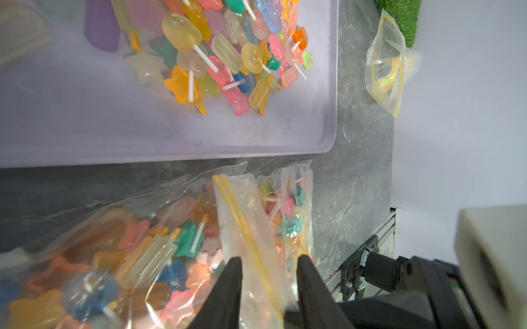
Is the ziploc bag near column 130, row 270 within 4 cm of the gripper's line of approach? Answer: no
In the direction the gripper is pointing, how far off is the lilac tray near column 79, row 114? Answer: approx. 0.037 m
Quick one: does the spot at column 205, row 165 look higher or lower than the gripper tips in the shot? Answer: higher
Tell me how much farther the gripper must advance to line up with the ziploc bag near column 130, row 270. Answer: approx. 0.006 m
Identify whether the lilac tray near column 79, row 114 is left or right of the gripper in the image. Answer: left
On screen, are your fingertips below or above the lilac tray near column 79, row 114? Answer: below
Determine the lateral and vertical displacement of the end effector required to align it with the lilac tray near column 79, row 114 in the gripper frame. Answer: 0.100 m to the left, 0.065 m up
